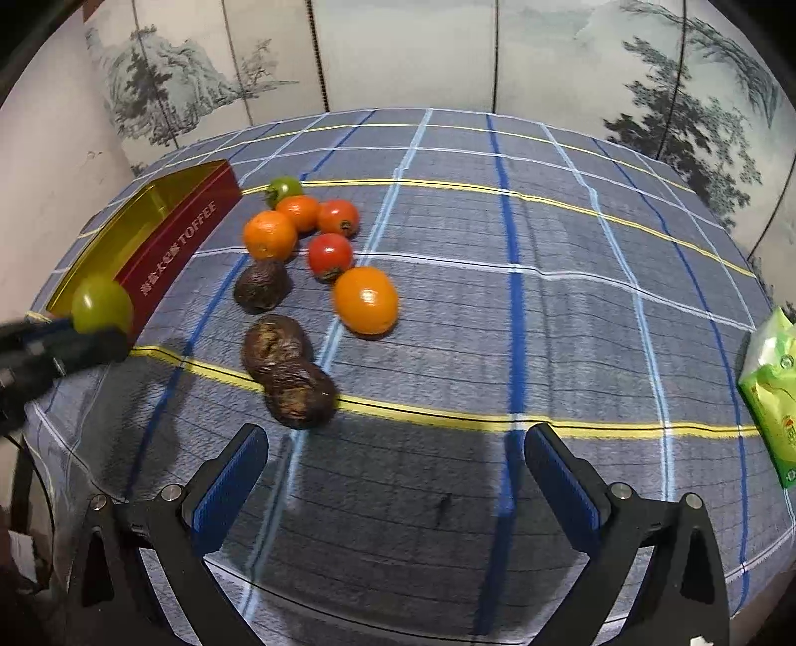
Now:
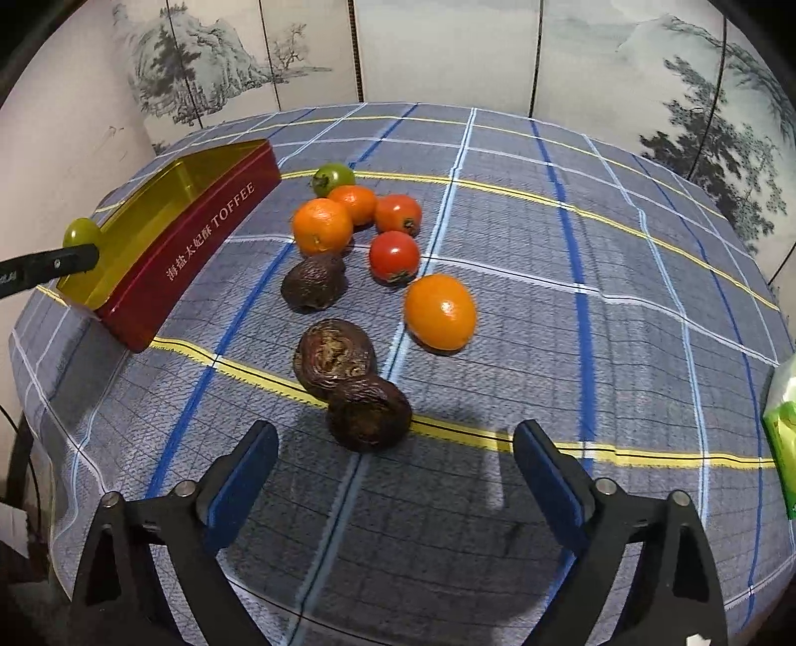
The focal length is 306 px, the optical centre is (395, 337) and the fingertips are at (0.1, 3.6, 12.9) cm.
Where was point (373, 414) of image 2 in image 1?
[298, 392]
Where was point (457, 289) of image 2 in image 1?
[378, 279]
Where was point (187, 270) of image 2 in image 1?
[159, 284]
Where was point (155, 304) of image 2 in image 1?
[133, 317]
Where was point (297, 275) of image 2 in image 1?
[244, 280]
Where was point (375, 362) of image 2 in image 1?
[311, 350]
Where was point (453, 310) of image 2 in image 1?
[374, 298]
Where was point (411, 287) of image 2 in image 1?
[338, 281]
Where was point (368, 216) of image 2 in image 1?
[312, 223]
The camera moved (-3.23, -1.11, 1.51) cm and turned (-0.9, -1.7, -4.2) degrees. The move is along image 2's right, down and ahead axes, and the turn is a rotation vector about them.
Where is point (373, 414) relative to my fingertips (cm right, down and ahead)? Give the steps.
In image 1: (298, 392)
Lens distortion: small
Without the rotation = (298, 392) rotated by (0.9, 1.7, 4.2) degrees = (305, 380)
Shift in x = 305 - 373 = -68 px
Pixels from centre = 305 - 395 = -90 px
Depth = (focal length * move right - pixels from centre * move ahead) / shift = (306 * (-3.23) - (-90) * 1.51) / (-68) = (-988.38 - (-135.9)) / (-68) = -852.48 / (-68) = 12.5 cm
Right of the camera = (x - centre x) * depth / focal length = (373 - 395) * 12.5 / 306 = -0.9 cm
Down from the camera = (y - centre y) * depth / focal length = (414 - 337) * 12.5 / 306 = 3.1 cm
Offset = (right, down, depth) - fingertips = (-0.9, 3.1, 12.5) - (0.1, 3.6, 12.9) = (-1.0, -0.5, -0.4) cm
If I closed now, would that point be between the fingertips? yes
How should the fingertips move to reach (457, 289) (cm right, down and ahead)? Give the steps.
In image 1: (378, 279)
Lens distortion: small
Without the rotation = (378, 279) rotated by (0.9, 1.7, 4.2) degrees = (392, 273)
Shift in x = 392 - 457 = -65 px
Pixels from centre = 392 - 395 = -3 px
Depth = (focal length * move right - pixels from centre * move ahead) / shift = (306 * (-3.23) - (-3) * 1.51) / (-65) = (-988.38 - (-4.53)) / (-65) = -983.85 / (-65) = 15.1 cm
Right of the camera = (x - centre x) * depth / focal length = (457 - 395) * 15.1 / 306 = 3.1 cm
Down from the camera = (y - centre y) * depth / focal length = (289 - 337) * 15.1 / 306 = -2.4 cm
Offset = (right, down, depth) - fingertips = (3.1, -2.4, 15.1) - (0.1, 3.6, 12.9) = (3.0, -6.0, 2.2) cm
If I closed now, would that point be between the fingertips? no
